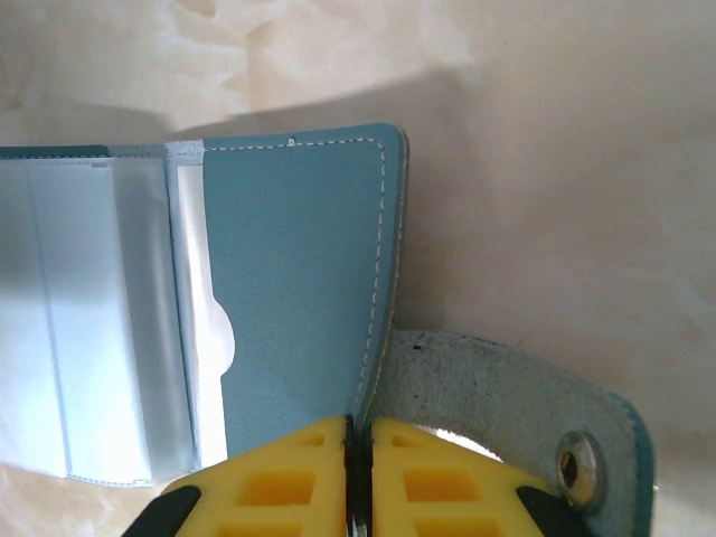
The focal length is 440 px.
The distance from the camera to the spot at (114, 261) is 4 inches.
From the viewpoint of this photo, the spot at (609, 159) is 3 inches away.
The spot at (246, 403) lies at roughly 5 inches from the camera.
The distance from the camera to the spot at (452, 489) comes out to 3 inches.
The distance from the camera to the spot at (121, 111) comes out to 5 inches.
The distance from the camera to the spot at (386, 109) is 4 inches.
